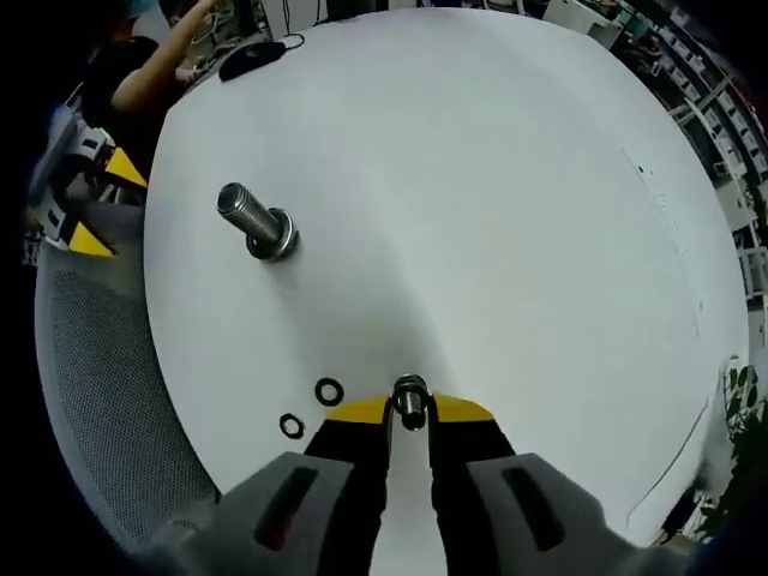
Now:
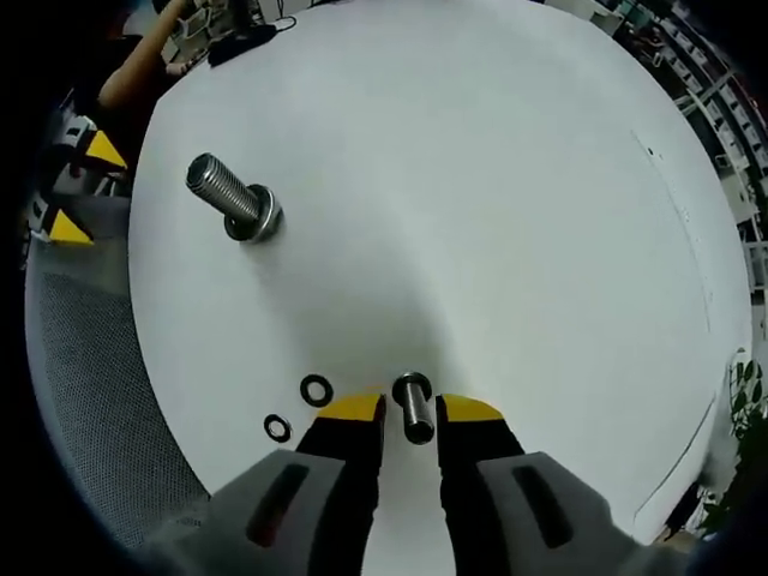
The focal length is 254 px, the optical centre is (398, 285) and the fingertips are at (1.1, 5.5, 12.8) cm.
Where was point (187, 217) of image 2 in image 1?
[207, 233]
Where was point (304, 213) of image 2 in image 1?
[319, 234]
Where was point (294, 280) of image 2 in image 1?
[308, 295]
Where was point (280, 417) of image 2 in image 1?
[294, 416]
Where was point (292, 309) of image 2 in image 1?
[305, 321]
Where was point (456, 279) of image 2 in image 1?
[450, 293]
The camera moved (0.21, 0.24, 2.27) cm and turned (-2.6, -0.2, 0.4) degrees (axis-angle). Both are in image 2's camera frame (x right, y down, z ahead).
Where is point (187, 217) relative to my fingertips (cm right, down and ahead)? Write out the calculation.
In image 1: (207, 233)
Lens distortion: too large to triangulate
Depth by eye ≈ 14.5 cm
Right of the camera ≈ -16.9 cm
Down from the camera ≈ -5.4 cm
From the fingertips = (right, down, depth) − fingertips = (-16.9, -5.4, 14.5) − (1.1, 5.5, 12.8) = (-18.0, -10.9, 1.7) cm
Between the fingers? no
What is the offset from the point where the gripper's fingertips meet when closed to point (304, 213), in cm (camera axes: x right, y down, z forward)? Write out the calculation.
In image 1: (319, 234)
Lens distortion: too large to triangulate
Depth by eye ≈ 14.4 cm
Right of the camera ≈ -5.8 cm
Down from the camera ≈ -4.5 cm
From the fingertips = (right, down, depth) − fingertips = (-5.8, -4.5, 14.4) − (1.1, 5.5, 12.8) = (-6.9, -10.0, 1.6) cm
Between the fingers? no
